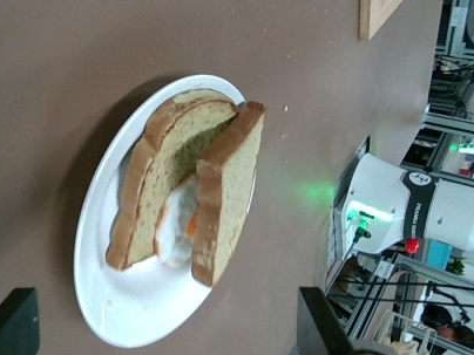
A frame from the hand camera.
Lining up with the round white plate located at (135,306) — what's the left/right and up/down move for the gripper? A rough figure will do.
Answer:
left by 4 centimetres; down by 11 centimetres
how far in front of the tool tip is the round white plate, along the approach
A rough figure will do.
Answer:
21 centimetres
